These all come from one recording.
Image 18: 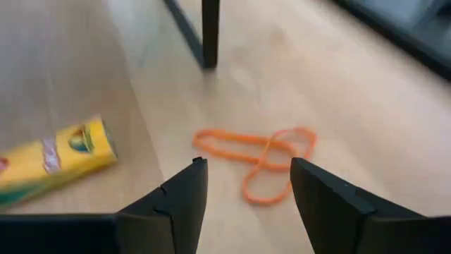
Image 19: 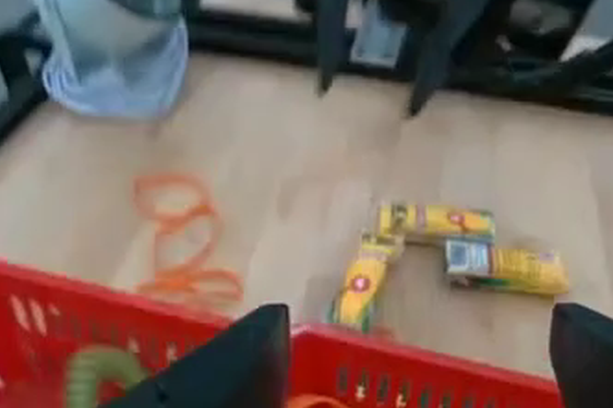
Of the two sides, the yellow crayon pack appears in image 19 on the right.
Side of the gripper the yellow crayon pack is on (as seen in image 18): left
